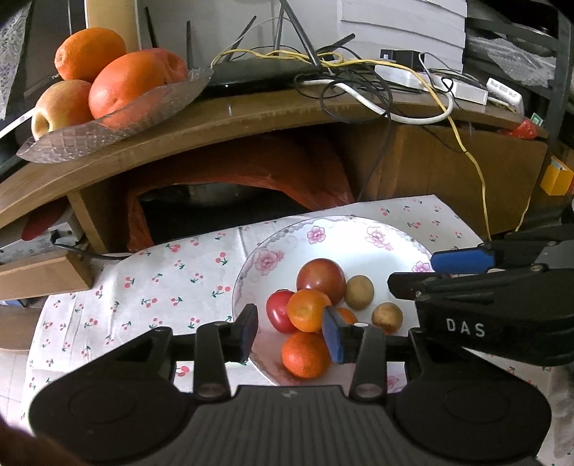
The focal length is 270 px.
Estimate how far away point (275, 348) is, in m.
0.20
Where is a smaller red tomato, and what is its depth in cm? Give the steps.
Location: (276, 306)
Endpoints: (278, 290), (282, 332)
Apparent size = √((282 - 278)² + (332 - 290)²) = 42 px
Real size ≈ 3.4 cm
Depth = focal length × real size / apparent size = 270 × 3.4 / 42 = 21.9 cm
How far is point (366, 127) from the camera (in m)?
0.38
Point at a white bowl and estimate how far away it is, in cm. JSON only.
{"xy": [365, 246], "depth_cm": 26.5}
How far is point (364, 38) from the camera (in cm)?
46.0
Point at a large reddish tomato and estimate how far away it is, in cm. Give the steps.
Location: (323, 275)
Endpoints: (300, 269), (345, 287)
Apparent size = √((345 - 300)² + (287 - 269)²) = 48 px
Real size ≈ 4.0 cm
Depth = focal length × real size / apparent size = 270 × 4.0 / 48 = 22.5 cm
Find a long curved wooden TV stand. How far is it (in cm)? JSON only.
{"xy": [88, 180], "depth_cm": 20.3}
